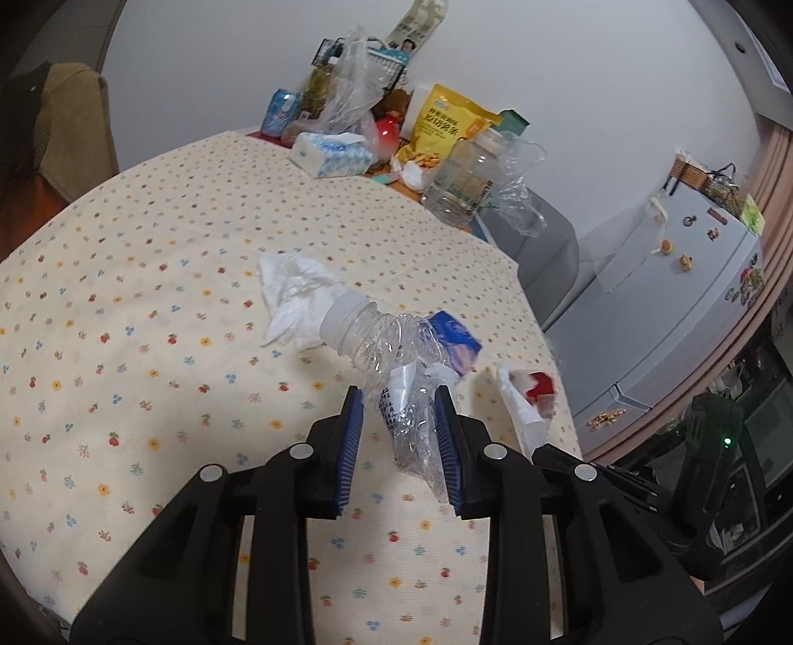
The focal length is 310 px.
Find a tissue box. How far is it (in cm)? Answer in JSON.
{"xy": [323, 155], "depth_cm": 44.5}
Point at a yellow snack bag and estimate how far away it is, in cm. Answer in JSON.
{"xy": [450, 117], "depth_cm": 67.7}
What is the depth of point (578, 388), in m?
1.111
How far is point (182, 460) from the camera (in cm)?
12.6
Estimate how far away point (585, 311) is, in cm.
119.5
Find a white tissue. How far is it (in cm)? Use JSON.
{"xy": [298, 290], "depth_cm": 22.3}
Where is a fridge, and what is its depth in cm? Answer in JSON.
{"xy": [623, 346], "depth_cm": 95.8}
